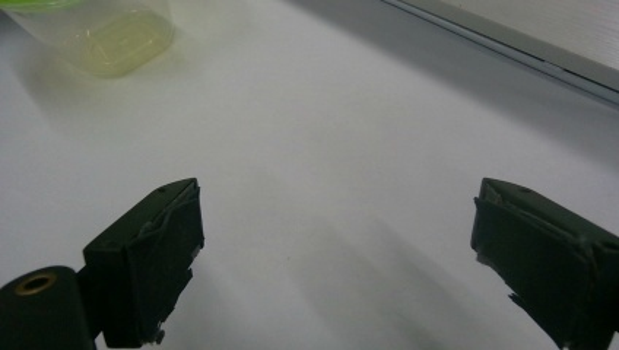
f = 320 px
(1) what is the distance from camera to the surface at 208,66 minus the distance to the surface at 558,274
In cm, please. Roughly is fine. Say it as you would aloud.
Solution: Fourteen centimetres
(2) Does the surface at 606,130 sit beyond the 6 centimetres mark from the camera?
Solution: Yep
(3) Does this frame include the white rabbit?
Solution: Nope
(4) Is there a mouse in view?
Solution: Nope
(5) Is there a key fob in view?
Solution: Nope
